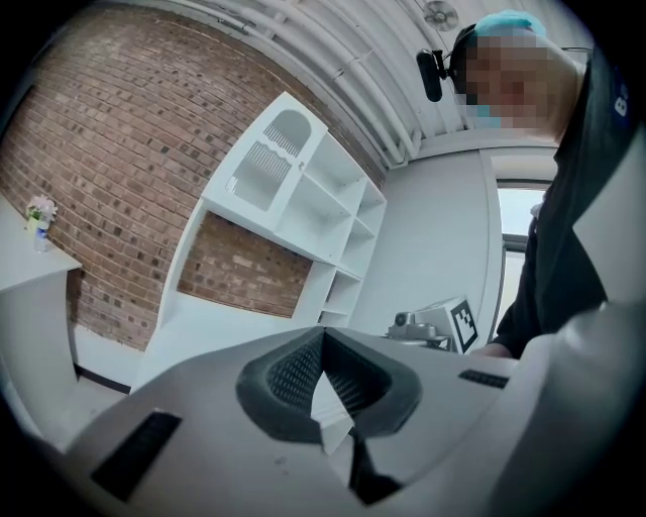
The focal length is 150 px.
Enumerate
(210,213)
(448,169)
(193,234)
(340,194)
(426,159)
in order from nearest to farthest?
(193,234) < (210,213) < (340,194) < (448,169) < (426,159)

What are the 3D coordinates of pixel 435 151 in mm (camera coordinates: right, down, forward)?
(1253, -1175, 1288)

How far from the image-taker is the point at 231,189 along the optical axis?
1.693ft

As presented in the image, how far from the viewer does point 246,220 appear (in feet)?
1.84

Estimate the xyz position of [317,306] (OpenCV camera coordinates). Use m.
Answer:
(-0.040, 0.294, 0.858)

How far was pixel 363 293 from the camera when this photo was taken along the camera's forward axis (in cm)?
136.9

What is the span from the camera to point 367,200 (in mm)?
1210

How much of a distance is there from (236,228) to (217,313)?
0.48 metres

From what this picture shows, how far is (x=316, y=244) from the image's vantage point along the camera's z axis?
3.407 feet

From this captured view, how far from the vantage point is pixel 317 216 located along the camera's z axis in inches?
40.57

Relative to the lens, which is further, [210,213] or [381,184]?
[381,184]

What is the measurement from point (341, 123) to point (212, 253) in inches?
63.09

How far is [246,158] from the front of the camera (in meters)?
0.51

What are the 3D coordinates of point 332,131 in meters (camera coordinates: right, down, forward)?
(0.076, -1.142, 1.168)

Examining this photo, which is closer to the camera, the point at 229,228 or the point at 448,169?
the point at 229,228

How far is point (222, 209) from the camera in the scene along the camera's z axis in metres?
0.52

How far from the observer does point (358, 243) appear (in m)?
1.17

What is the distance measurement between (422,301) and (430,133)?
6.232ft

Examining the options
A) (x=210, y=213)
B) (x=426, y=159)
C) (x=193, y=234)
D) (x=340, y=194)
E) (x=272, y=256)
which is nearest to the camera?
(x=193, y=234)

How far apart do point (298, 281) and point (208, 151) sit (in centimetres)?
100.5

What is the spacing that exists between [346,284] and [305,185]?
746 mm

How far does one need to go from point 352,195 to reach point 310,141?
1.520ft
